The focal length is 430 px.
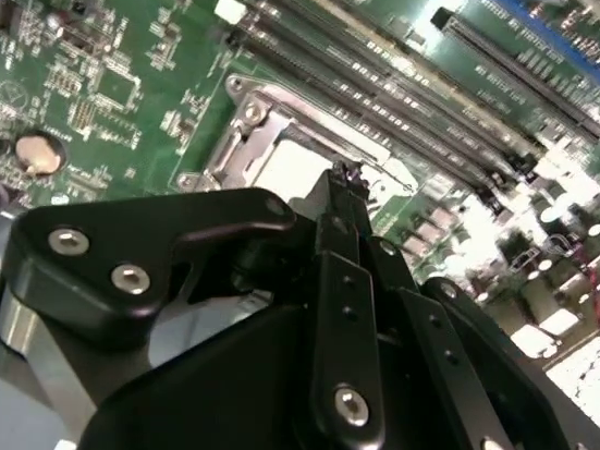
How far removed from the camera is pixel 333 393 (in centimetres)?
6.4

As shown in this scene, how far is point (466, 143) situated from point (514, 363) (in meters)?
0.12

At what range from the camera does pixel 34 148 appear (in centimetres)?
20.3

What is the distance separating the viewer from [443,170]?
20.4cm

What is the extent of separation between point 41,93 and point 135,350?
6.72 inches

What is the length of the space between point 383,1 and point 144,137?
0.12 meters

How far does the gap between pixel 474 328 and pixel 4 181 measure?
0.23 m

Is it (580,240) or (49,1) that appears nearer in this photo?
(49,1)

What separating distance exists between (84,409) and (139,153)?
164 mm

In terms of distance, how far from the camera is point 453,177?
0.673 feet

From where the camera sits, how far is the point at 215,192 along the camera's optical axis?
10.5cm

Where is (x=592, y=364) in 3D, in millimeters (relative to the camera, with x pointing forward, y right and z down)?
(210, 145, 69)

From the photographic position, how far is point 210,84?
18.8 centimetres

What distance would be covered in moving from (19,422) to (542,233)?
367 millimetres

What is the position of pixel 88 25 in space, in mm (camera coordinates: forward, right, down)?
(173, -86, -81)

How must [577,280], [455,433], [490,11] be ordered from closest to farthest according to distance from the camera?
[455,433]
[490,11]
[577,280]

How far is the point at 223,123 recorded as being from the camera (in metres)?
0.20

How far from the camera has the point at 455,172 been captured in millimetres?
204

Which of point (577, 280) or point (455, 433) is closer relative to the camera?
point (455, 433)

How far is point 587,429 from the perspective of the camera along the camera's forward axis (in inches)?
3.32

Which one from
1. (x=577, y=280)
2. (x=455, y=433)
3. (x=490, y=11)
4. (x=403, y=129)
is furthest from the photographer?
(x=577, y=280)

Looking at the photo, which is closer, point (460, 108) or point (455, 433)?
point (455, 433)

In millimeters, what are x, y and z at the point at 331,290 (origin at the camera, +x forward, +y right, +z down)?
(88, 6, 13)
